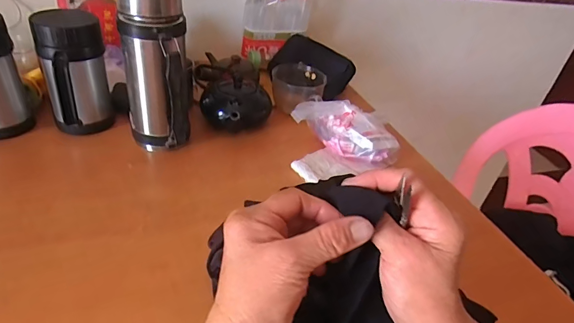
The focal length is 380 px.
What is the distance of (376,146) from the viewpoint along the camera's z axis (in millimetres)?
590

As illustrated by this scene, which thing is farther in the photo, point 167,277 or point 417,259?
point 167,277

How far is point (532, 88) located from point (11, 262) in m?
1.592

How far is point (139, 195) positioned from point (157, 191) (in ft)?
0.079

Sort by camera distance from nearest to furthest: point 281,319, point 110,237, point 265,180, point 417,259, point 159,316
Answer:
point 281,319 < point 417,259 < point 159,316 < point 110,237 < point 265,180

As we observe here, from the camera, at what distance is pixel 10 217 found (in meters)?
0.467

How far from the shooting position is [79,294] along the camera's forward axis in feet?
1.267

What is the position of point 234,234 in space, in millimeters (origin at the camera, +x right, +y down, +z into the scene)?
(-34, 48, 248)

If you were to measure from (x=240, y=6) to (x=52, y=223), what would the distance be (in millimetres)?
595

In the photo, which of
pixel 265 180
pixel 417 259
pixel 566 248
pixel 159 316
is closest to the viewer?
pixel 417 259

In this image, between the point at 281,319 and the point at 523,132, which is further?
the point at 523,132

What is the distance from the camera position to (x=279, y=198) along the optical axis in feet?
0.893

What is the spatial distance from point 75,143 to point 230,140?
9.50 inches

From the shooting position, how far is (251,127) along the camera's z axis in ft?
2.197

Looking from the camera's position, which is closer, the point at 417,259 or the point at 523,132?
the point at 417,259

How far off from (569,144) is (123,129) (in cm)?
93.4

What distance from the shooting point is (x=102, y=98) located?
2.023ft

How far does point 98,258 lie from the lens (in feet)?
1.388

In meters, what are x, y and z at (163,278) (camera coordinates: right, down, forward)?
(-0.133, 0.125, 0.409)

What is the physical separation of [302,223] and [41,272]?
29.7 cm

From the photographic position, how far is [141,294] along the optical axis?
15.42 inches

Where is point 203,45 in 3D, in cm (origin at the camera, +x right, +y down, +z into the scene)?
(-19.9, -27.8, 91.2)

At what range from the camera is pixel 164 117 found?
0.578 m
